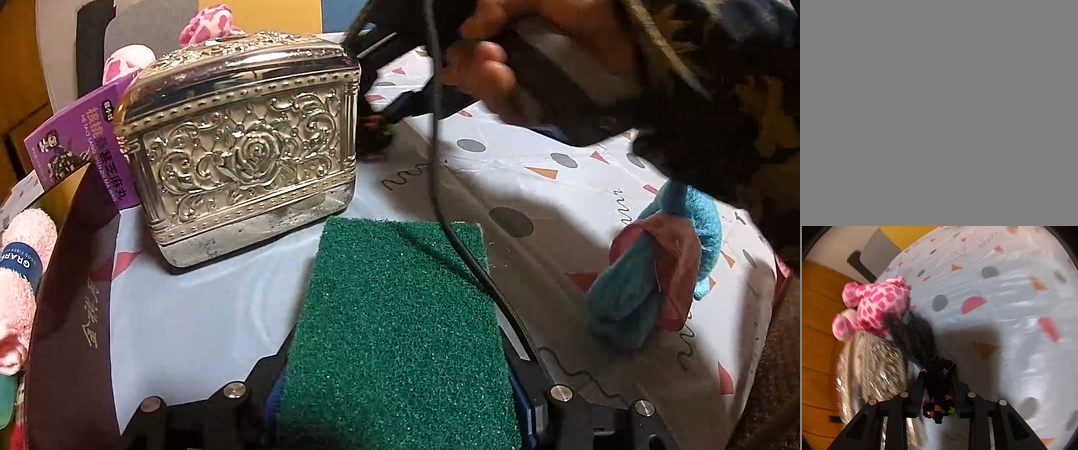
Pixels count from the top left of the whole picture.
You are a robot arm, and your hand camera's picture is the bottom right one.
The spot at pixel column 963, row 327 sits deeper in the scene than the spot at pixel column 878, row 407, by 5.9 cm.
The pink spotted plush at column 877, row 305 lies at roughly 13.3 cm from the camera.
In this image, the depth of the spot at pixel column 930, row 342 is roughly 12.5 cm.
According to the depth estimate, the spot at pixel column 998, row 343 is 9.5 cm from the camera.
